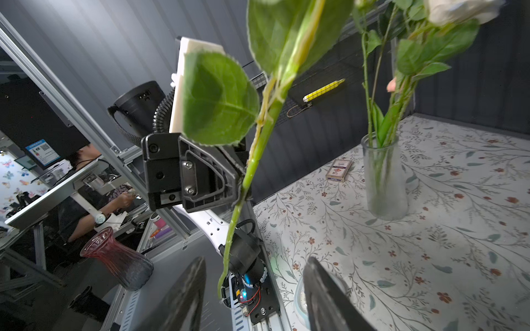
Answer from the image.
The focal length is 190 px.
Sliding the flower seen at x=446, y=11 straight sideways out of the frame, which way is the shorter trip, left or right? Format: JSON
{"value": "right"}
Does a band rising from the image's bottom edge touch the green leaf seen at x=433, y=68 before it touches the flower seen at x=446, y=11? Format: JSON
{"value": "yes"}
With y measured downward from the top of the image, whose center has the lower y number, the green leaf seen at x=433, y=68 or the flower seen at x=446, y=11? Format: JSON
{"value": "the flower"}
From the camera's view, which way should the gripper move to reach the green leaf seen at x=433, y=68: right or left? Format: JSON
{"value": "right"}
